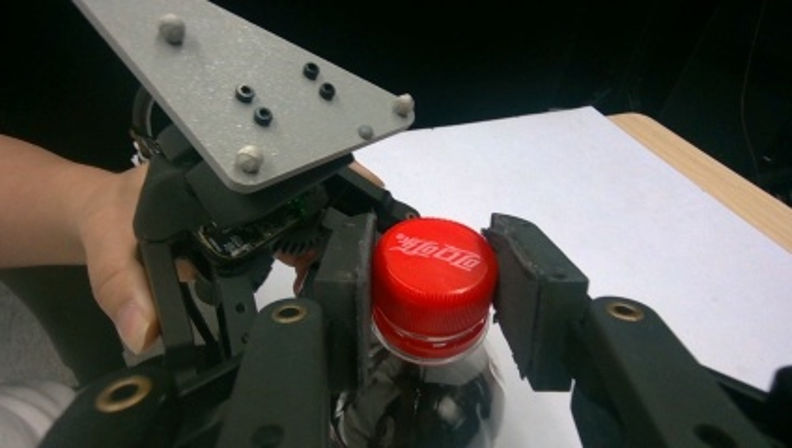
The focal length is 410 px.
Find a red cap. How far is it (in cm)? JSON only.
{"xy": [436, 266], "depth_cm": 8.8}
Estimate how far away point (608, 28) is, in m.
1.128
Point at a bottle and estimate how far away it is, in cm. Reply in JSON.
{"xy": [426, 402], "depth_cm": 11.5}
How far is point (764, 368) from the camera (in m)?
0.283
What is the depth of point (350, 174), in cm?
16.4
